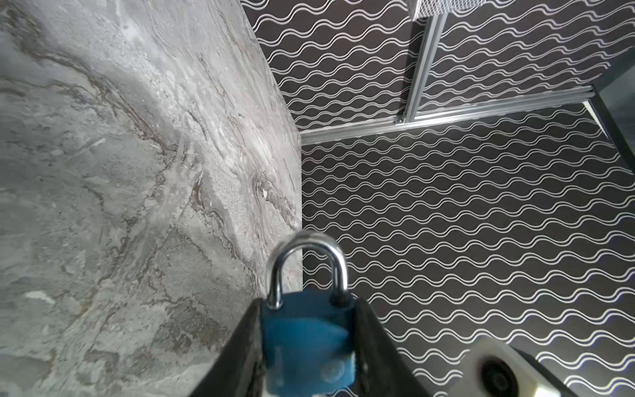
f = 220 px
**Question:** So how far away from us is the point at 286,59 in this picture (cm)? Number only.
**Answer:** 58.1

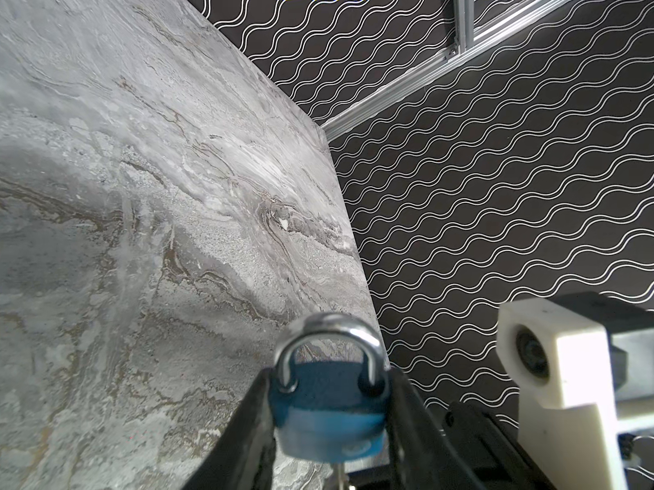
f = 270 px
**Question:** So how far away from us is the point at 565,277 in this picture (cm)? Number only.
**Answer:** 51.4

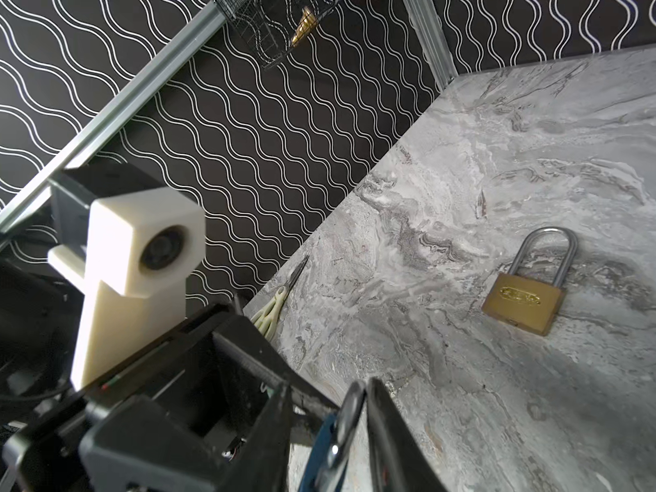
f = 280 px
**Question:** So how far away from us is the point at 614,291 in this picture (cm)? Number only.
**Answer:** 24.5

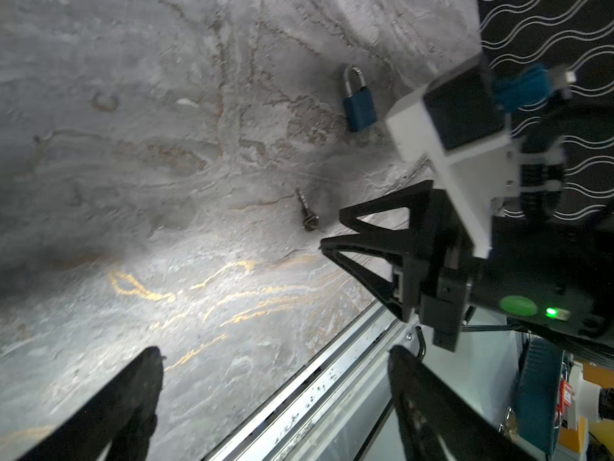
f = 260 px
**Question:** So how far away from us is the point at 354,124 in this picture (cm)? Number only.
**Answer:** 28.2

